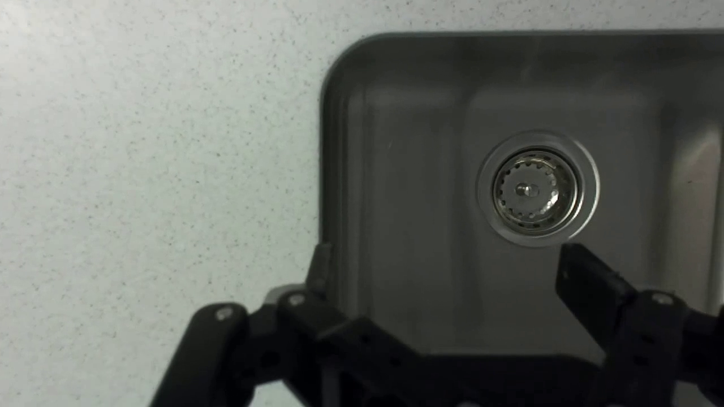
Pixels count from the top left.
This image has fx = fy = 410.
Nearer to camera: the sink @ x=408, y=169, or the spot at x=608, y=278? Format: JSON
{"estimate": "spot at x=608, y=278"}
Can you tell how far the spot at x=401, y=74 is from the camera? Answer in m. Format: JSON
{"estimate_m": 0.385}
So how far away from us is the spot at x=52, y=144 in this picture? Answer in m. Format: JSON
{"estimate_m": 0.273}
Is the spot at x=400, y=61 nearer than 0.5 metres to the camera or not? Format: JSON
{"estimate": true}
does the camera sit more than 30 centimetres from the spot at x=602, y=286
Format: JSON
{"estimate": false}
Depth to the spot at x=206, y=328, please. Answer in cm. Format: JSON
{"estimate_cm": 10.2}
